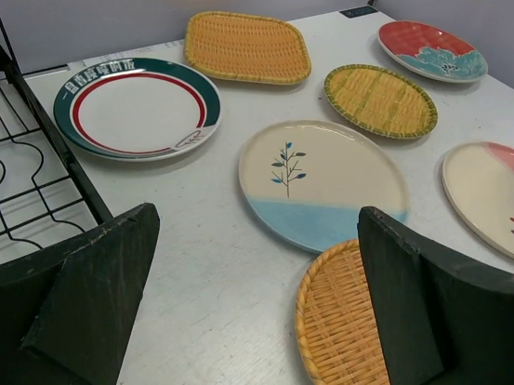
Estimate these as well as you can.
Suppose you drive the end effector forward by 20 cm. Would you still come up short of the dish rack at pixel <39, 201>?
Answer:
nope
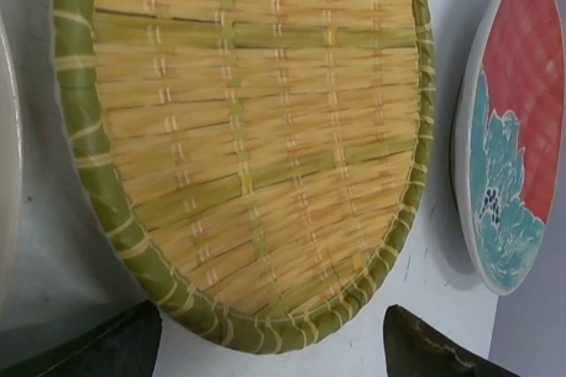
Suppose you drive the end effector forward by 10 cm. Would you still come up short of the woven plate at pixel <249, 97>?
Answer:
nope
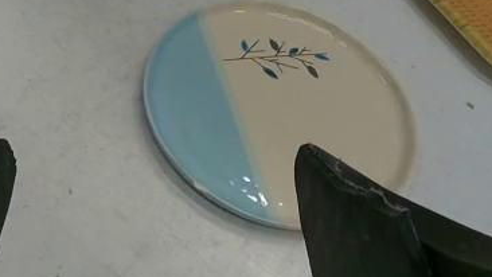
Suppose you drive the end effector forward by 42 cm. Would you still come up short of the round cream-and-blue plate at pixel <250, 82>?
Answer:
nope
